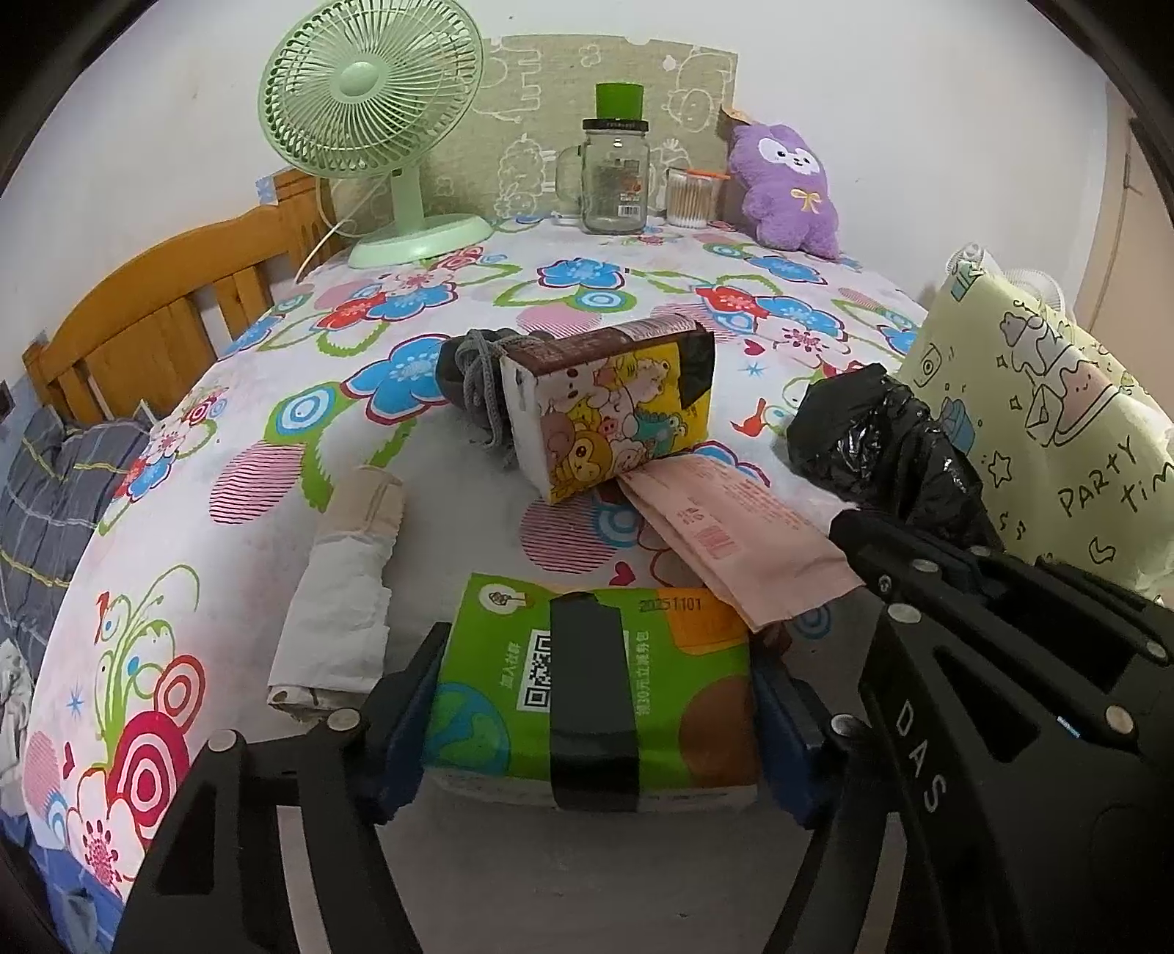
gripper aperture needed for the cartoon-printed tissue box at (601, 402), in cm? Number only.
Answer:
5.0
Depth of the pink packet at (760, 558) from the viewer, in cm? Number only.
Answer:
11.0
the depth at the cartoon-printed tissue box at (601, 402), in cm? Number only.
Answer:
14.4
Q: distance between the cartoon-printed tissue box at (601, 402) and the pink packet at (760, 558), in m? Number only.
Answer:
0.071
